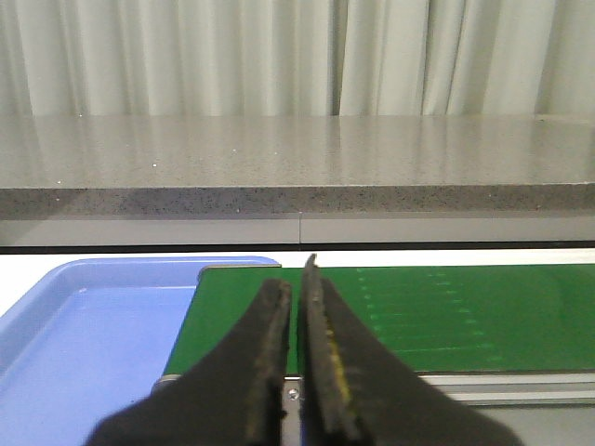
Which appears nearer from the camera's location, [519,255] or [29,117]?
[519,255]

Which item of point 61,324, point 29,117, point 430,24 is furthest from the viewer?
point 29,117

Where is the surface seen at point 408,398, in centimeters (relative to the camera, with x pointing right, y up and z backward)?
(1.5, -2.7, -6.4)

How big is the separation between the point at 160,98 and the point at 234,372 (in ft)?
3.596

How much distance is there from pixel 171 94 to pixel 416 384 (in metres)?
1.097

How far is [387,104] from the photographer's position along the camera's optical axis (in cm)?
108.8

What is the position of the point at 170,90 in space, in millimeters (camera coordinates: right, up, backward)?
(-300, 263, -1076)

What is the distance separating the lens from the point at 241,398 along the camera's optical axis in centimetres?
6.3

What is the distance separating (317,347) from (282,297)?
0.021m

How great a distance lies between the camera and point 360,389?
6.5 centimetres

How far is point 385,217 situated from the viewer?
614 millimetres

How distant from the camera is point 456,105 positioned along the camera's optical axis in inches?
43.64

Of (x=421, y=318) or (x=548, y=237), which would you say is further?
(x=548, y=237)

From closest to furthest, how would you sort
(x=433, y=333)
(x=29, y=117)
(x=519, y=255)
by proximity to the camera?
(x=433, y=333) < (x=519, y=255) < (x=29, y=117)

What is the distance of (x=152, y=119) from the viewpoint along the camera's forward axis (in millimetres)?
1098

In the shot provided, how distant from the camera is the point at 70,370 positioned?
40.3 centimetres

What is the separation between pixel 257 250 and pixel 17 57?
0.813 m

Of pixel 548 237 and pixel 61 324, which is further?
pixel 548 237

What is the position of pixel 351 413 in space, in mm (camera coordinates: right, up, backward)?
(7, -28, -61)

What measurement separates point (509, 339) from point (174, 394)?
0.321m

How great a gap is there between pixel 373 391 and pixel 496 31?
1.157 metres

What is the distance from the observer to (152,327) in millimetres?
459

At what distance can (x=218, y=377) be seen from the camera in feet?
0.224
